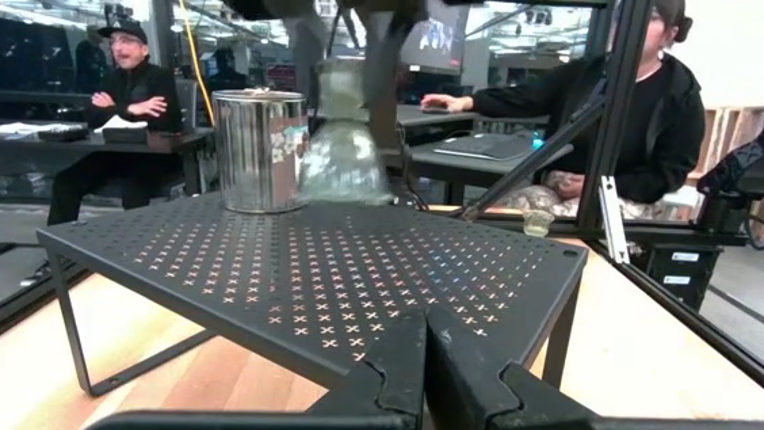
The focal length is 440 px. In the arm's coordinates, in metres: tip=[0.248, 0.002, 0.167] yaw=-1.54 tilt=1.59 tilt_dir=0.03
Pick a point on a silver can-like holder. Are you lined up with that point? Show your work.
Silver can-like holder: at (260, 149)
Going straight down, the gripper lands: below the picture
Gap right in the picture: about -0.104 m
Gap up in the picture: about 0.252 m
Picture right, in the arm's axes = (cos(yaw), sin(yaw)) = (cos(-1.54), sin(-1.54)) = (0.031, -1.000)
Picture up, in the arm's axes = (-sin(yaw), cos(yaw)) = (1.000, 0.031)
Move = gap right * picture right + gap up * picture up = -0.104 * (0.031, -1.000) + 0.252 * (1.000, 0.031) = (0.249, 0.112) m
New position = tip + move = (0.248, 0.002) + (0.249, 0.112) = (0.497, 0.114) m
Distance to move = sqrt(0.249^2 + 0.112^2) = 0.273 m
Lined up (within 0.02 m)? 0.273 >= 0.02, so no
